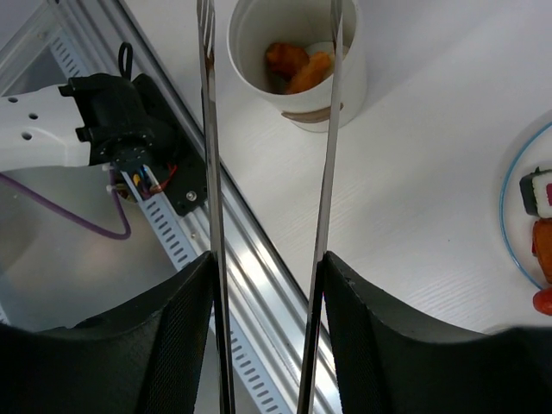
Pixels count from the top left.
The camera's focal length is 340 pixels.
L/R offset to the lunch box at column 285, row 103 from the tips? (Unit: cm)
right: 1.2 centimeters
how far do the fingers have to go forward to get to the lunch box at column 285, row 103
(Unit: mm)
166 millimeters
